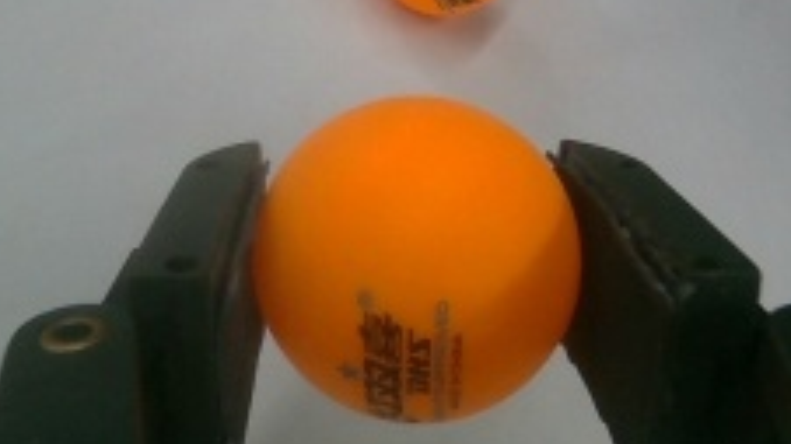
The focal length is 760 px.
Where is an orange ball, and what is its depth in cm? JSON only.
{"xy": [414, 239], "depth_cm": 6.8}
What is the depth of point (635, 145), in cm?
21.7
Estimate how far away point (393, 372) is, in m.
0.070
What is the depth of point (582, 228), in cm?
8.3
